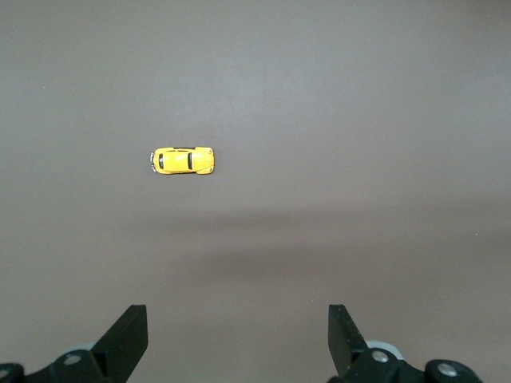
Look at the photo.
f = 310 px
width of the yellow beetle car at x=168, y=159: 0.04 m
